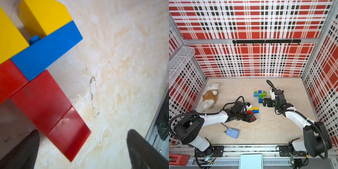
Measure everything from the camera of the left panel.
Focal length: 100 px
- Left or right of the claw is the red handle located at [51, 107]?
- I'm going with left.
